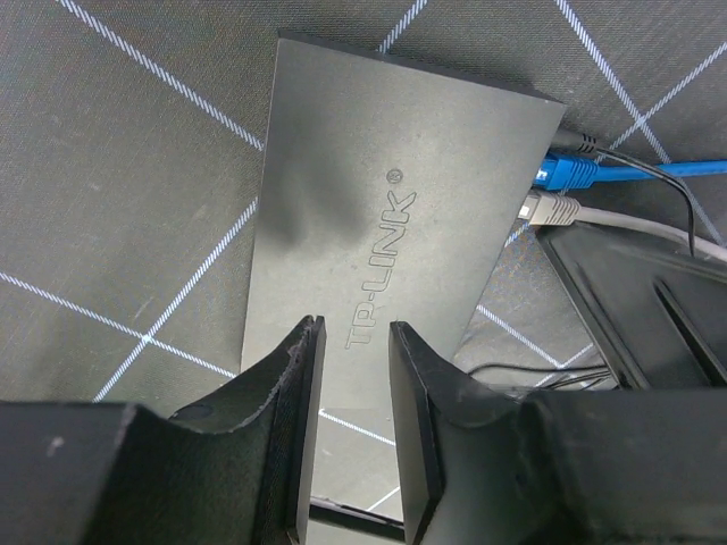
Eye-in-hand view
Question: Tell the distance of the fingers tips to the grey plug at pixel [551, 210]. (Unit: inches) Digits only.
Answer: 3.9

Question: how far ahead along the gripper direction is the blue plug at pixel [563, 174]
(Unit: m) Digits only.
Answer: 0.063

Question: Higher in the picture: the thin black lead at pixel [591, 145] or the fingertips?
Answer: The thin black lead at pixel [591, 145]

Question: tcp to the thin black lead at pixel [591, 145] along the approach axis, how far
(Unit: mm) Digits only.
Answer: 67

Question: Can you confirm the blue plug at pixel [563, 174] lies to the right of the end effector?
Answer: Yep

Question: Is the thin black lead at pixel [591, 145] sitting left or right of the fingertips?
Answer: right

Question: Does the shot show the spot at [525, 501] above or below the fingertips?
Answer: Below

